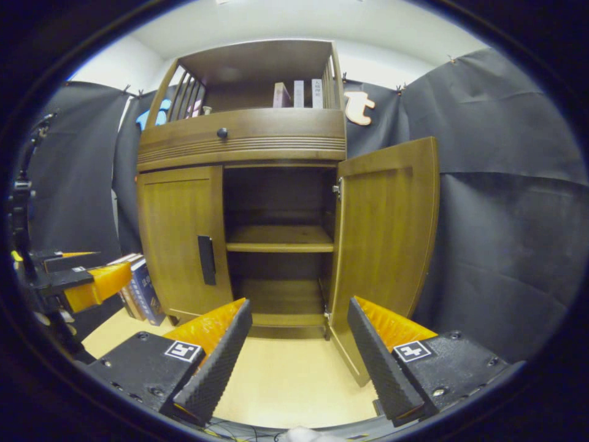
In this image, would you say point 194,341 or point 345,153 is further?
point 345,153

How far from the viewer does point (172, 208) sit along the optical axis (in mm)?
420

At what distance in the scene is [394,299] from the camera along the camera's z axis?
21.9 cm

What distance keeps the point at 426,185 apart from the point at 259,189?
69.8cm

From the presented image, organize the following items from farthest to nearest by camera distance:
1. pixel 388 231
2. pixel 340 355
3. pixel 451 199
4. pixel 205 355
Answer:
pixel 451 199 → pixel 340 355 → pixel 388 231 → pixel 205 355

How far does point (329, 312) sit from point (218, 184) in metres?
0.472

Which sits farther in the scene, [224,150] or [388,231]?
[224,150]

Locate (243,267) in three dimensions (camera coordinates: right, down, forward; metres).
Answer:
(-0.228, 0.234, 0.822)

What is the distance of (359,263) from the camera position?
13.13 inches

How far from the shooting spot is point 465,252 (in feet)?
1.851

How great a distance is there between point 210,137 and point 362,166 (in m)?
0.344

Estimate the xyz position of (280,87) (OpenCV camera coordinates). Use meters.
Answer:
(-0.059, -0.587, 0.590)

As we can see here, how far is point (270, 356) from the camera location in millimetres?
429

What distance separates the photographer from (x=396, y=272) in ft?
0.728

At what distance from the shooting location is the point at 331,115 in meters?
0.398

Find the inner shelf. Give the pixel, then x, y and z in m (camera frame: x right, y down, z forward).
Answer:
[279,239], at (-0.041, 0.055, 0.526)

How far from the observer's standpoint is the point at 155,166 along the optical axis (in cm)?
39.2

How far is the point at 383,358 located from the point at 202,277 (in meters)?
0.494
